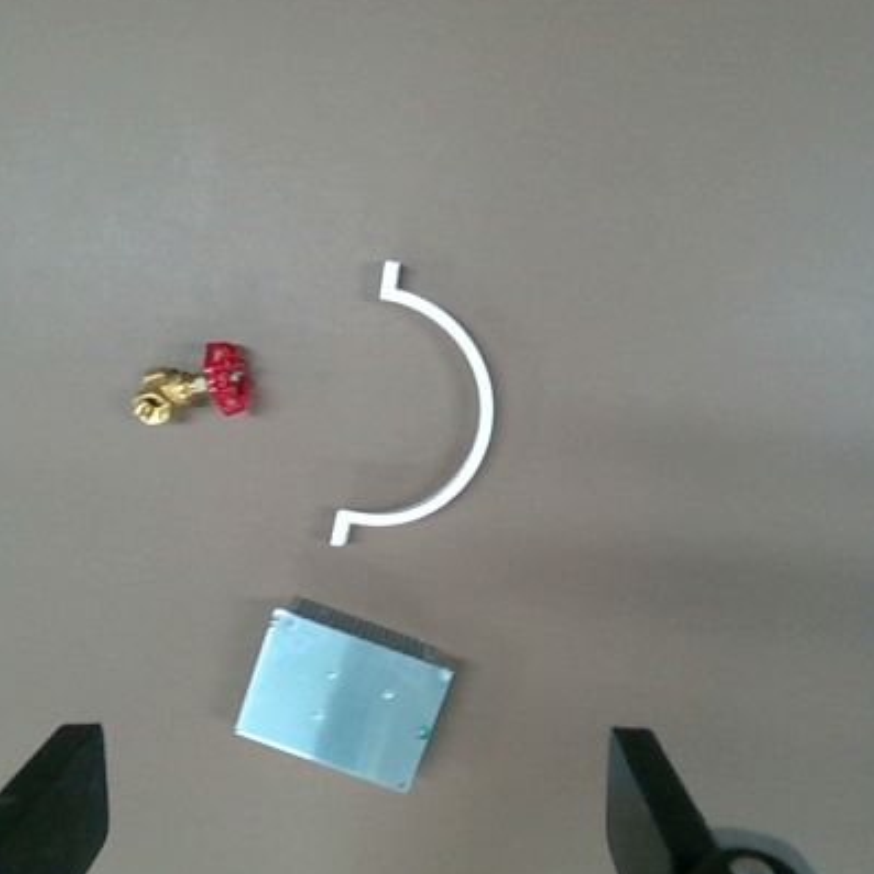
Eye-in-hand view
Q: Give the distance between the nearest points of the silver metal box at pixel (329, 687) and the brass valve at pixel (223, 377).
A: 5 in
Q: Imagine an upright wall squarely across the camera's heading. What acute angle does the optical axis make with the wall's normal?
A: 83 deg
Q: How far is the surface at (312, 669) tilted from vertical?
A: 89 deg
